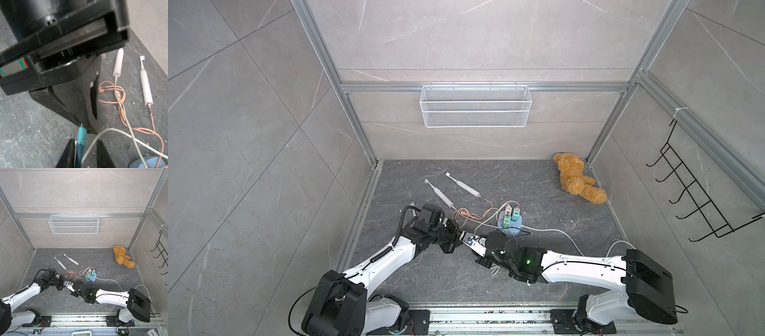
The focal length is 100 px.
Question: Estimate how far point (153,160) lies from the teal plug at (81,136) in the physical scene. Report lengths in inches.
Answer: Approximately 10 inches.

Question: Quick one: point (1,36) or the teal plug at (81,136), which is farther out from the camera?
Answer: Point (1,36), by depth.

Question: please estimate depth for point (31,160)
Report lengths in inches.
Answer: Looks like 7 inches.

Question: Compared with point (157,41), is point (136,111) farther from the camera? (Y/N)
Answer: N.

